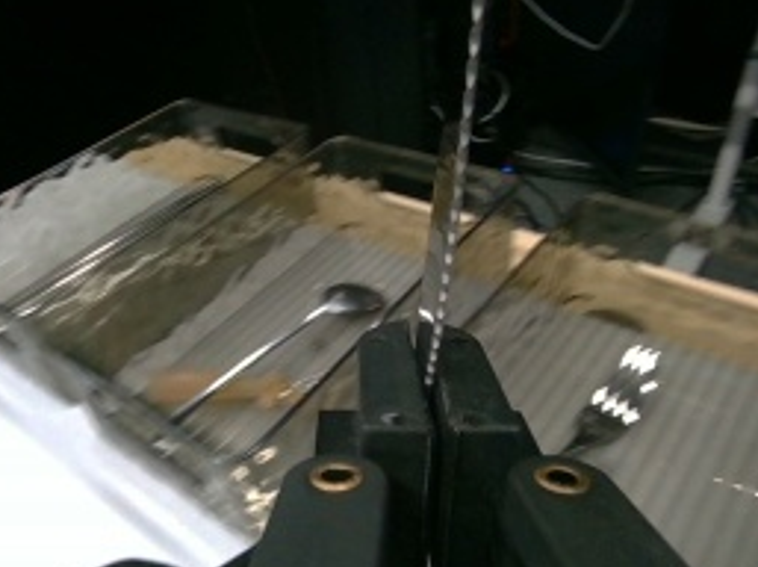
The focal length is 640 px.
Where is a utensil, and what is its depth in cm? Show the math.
Position in the image: (612, 411)
Opposite edges: (597, 393), (635, 421)
Size in pixels = sqrt((635 - 597)^2 + (421 - 393)^2) = 47 px
True size: about 2.5 cm
Depth = focal length * true size / size in pixels = 640 * 2.5 / 47 = 34.0 cm
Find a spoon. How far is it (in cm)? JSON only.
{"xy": [349, 299], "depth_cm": 43.4}
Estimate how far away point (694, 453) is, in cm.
32.7
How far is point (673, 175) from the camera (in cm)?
169.4
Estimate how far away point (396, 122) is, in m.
1.491
